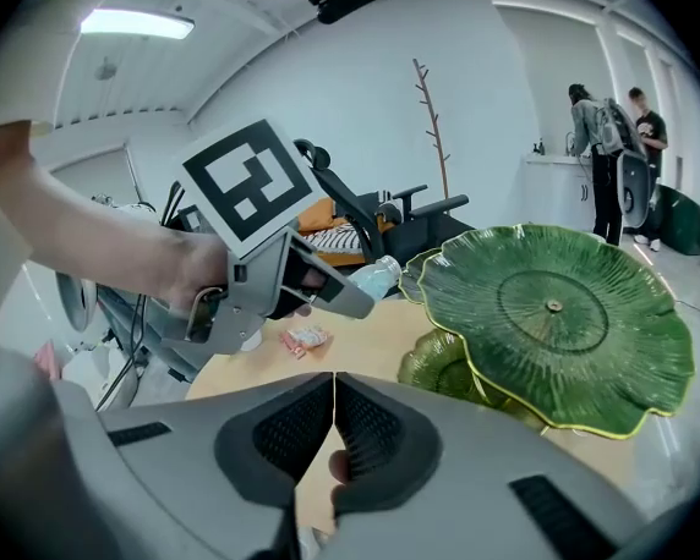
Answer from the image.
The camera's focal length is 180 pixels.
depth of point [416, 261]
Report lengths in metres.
~0.312 metres

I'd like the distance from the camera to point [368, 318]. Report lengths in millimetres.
~478 millimetres

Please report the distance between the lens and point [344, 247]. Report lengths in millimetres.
~1495 millimetres

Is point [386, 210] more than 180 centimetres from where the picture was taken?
no

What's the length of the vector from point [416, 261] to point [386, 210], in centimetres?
~105.4 centimetres

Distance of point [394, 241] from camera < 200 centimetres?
yes

